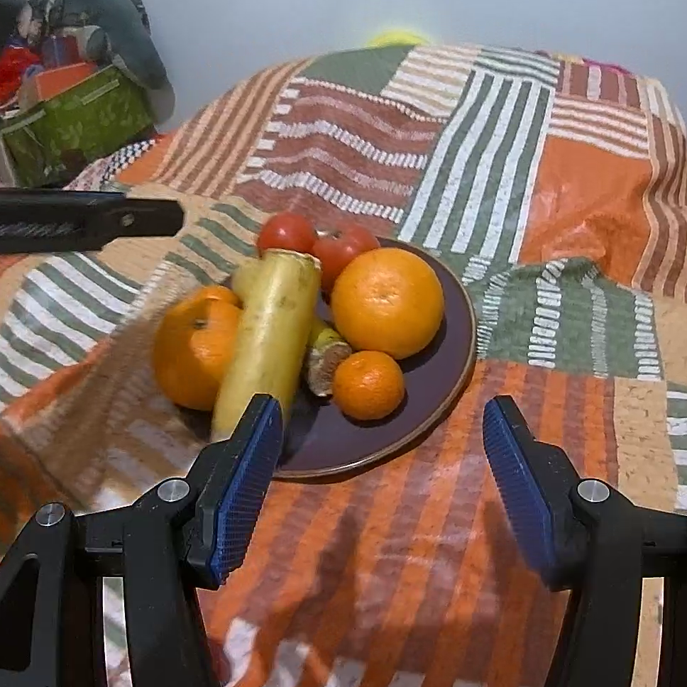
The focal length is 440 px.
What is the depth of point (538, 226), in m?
0.347
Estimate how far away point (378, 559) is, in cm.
17.1
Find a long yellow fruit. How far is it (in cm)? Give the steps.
Location: (279, 301)
Edges: (235, 341), (303, 359)
Apparent span = √((303 − 235)² + (359 − 341)²) = 70 px
True span ≈ 3.5 cm
Depth = focal length × true span ÷ apparent span = 440 × 3.5 ÷ 70 = 22.0 cm
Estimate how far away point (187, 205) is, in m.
0.418
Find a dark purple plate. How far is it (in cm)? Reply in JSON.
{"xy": [327, 445], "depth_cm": 21.9}
